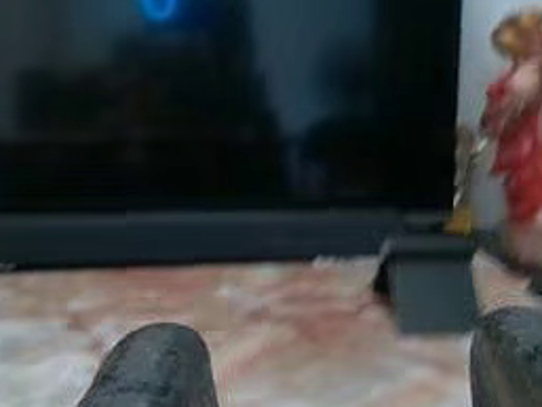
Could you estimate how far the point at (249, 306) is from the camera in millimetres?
About 694 mm.
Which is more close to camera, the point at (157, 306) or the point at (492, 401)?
The point at (492, 401).
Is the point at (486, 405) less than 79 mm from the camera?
No.
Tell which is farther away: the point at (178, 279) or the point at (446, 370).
The point at (178, 279).
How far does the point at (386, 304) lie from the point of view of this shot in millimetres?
About 694 mm.
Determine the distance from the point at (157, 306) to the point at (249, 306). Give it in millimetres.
About 76 mm.
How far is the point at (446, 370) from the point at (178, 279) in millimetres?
About 313 mm.
